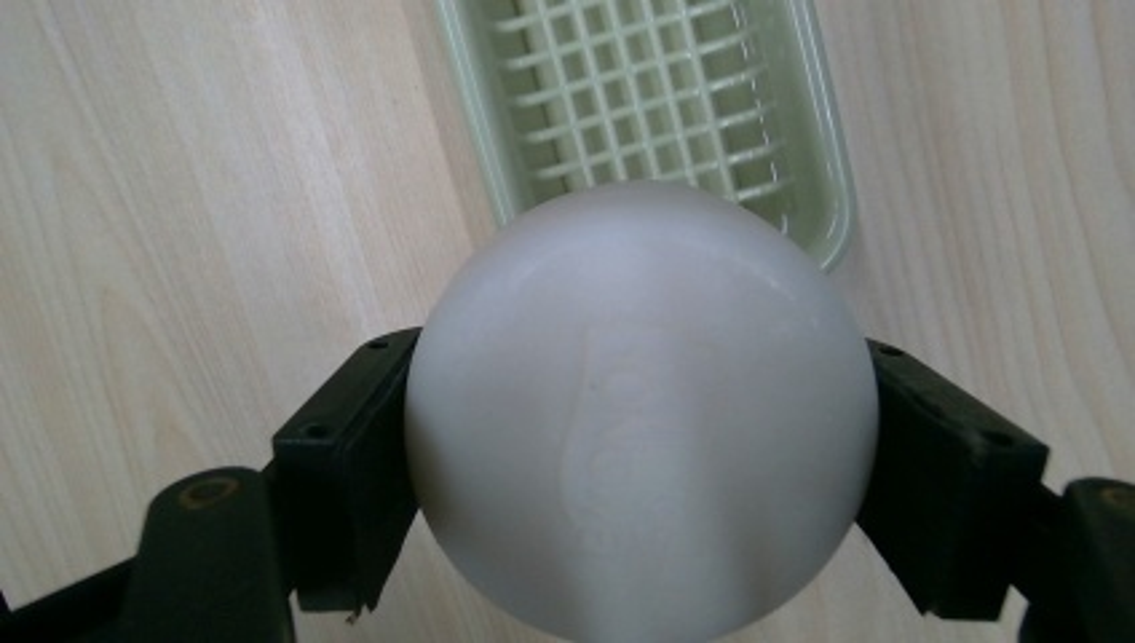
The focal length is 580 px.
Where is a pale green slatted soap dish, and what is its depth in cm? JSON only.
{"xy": [625, 89], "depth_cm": 16.4}
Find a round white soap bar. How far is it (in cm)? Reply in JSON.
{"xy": [641, 397], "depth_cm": 6.8}
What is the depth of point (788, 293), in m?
0.070
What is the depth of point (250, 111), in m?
0.170
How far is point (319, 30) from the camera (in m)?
0.167
